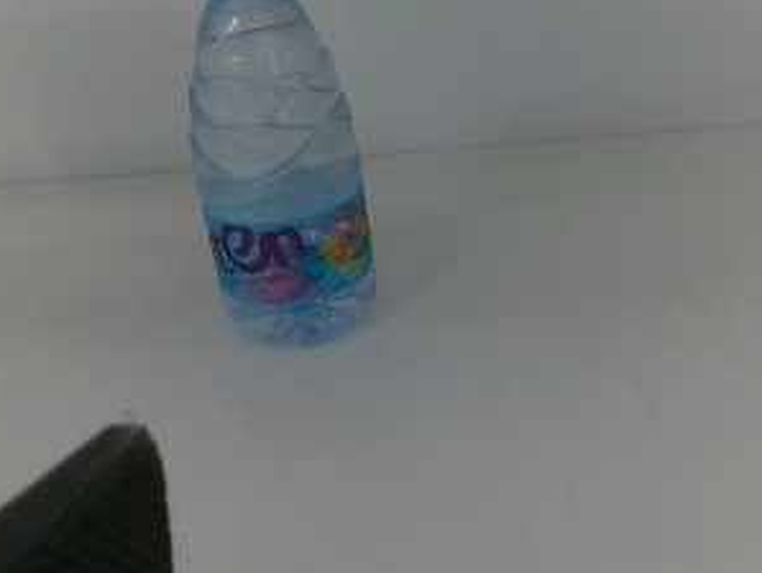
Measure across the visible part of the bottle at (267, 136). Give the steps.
True size ≈ 6.3 cm
Endpoints: (193, 151), (350, 120)
Size in pixels = √((350 - 193)² + (151 - 120)²) = 160 px
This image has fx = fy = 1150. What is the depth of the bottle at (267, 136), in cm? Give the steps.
Distance from the camera = focal length · true size / size in pixels = 1150 · 6.3 / 160 = 45.3 cm
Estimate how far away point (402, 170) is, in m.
0.635
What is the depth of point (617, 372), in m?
0.454
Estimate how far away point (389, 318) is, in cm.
49.7
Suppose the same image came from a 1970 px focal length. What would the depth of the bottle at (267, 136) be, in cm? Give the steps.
Distance from the camera = focal length · true size / size in pixels = 1970 · 6.3 / 160 = 77.6 cm
